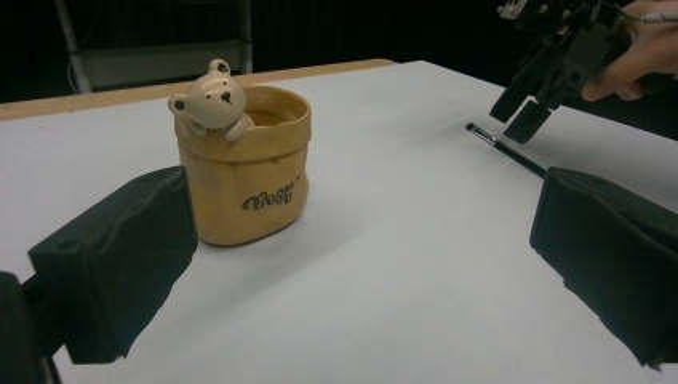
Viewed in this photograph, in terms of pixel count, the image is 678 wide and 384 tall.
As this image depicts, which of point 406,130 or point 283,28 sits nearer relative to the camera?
point 406,130

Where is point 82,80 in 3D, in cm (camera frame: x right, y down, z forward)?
(-101.4, -43.9, 136.5)

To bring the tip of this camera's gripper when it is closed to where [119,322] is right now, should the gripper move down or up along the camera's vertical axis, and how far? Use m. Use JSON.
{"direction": "down", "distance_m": 0.017}

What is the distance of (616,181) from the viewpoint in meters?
0.350

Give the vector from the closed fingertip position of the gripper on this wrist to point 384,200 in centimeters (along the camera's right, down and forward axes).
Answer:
(2.6, 0.1, 16.1)

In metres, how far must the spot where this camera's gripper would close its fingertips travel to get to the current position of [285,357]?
0.089

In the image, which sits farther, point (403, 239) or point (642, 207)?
point (403, 239)

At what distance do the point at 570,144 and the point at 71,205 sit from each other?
0.507 metres

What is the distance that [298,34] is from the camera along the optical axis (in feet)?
7.326

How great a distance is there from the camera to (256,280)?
0.630 feet

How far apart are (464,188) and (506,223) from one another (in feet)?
0.165

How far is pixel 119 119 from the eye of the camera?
1.101 feet

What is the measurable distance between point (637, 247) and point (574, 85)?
299 mm

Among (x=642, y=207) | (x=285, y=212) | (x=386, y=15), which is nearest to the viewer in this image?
(x=642, y=207)

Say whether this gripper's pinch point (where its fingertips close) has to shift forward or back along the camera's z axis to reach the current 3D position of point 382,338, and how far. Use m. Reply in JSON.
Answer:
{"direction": "forward", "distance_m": 0.059}

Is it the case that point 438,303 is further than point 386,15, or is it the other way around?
point 386,15

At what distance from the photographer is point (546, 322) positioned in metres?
0.190

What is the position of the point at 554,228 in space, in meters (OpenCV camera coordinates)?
(0.049, 0.008, 0.077)

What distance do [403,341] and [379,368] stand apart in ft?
0.066

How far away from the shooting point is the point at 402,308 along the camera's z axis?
188 mm

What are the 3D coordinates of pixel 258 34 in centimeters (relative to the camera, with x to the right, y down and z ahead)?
(-47.0, -93.3, 205.2)

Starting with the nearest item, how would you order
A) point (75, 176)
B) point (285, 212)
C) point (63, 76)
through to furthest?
1. point (285, 212)
2. point (75, 176)
3. point (63, 76)

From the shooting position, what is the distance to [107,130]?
1.032ft

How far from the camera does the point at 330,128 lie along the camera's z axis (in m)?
0.374

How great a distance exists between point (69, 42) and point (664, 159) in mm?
1715

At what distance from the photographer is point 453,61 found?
1.042 meters

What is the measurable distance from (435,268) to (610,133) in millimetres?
425
